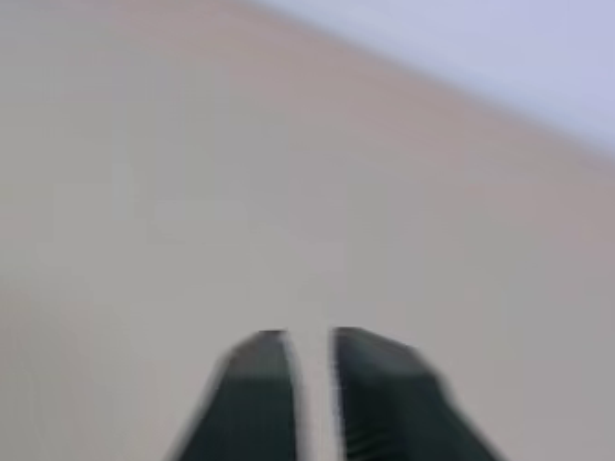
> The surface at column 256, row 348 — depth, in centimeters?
9.1
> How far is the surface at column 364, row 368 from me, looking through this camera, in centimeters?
8.4
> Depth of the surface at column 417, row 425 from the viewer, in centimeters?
7.3
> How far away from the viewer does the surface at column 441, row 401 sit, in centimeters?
7.7
